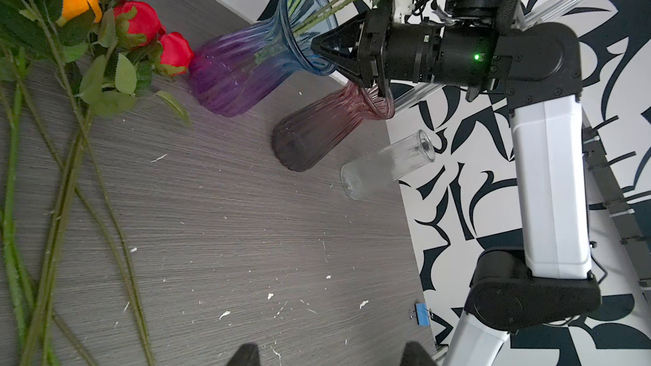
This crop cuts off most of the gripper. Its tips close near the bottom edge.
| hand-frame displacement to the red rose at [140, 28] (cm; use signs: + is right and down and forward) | -23, -12, +34 |
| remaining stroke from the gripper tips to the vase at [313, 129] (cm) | 41 |
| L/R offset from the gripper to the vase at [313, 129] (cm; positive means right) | -2 |
